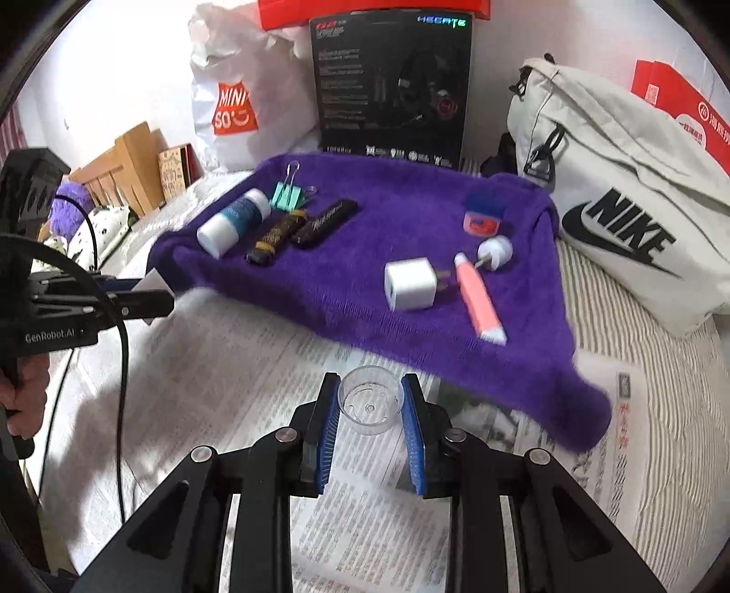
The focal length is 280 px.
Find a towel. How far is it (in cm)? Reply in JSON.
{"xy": [429, 198], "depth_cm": 28.2}
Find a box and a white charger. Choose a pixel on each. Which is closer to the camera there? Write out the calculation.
Box: at (391, 73), depth ≈ 25.8 cm
White charger: at (411, 281), depth ≈ 17.6 cm
Depths: 17.6 < 25.8
Closer: white charger
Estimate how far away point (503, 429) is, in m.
0.143
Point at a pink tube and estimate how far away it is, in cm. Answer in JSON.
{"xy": [480, 307], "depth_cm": 18.0}
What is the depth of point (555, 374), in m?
0.123
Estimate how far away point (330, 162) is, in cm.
30.5
